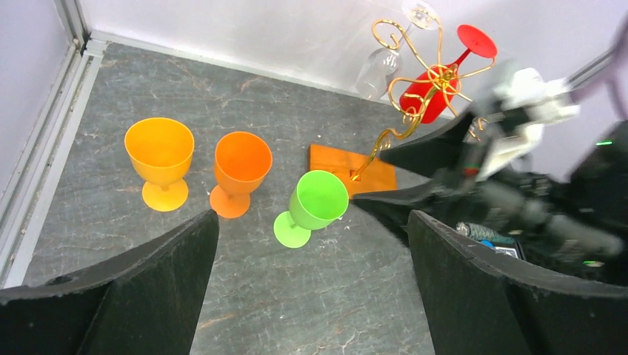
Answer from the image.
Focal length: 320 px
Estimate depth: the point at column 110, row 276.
7.6 centimetres.
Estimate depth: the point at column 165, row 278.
9.5 centimetres.
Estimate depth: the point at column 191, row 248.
11.5 centimetres.
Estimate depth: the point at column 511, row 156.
22.9 centimetres.
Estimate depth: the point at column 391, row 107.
89.1 centimetres.
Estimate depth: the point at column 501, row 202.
24.7 centimetres.
